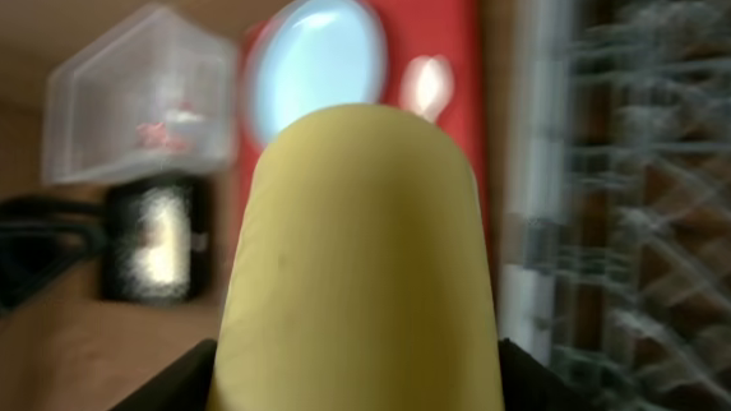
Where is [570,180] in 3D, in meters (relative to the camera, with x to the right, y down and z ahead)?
(0.147, -0.018, 0.299)

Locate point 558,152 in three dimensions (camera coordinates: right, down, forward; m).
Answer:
(0.134, -0.037, 0.291)

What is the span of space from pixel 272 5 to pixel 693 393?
1.820ft

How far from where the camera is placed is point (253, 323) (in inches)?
3.18

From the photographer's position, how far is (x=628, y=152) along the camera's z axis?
0.284 m

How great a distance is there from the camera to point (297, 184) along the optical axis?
0.318 ft

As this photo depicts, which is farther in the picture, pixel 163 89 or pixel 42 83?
pixel 42 83

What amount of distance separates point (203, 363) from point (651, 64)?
0.323 meters

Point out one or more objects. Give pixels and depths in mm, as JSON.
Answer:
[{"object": "small yellow cup", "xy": [360, 273], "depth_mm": 82}]

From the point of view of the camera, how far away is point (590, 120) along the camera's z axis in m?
0.304

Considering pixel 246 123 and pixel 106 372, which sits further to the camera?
pixel 106 372

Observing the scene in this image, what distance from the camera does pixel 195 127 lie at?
1.664ft

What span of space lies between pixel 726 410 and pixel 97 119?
85.7cm

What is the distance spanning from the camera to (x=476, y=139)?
35.0 centimetres

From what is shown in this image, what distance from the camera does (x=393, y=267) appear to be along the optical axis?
8.4 cm

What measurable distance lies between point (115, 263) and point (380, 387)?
2.441 feet

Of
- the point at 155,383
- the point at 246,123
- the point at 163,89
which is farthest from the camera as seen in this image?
the point at 246,123

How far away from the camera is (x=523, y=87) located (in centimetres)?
34.3
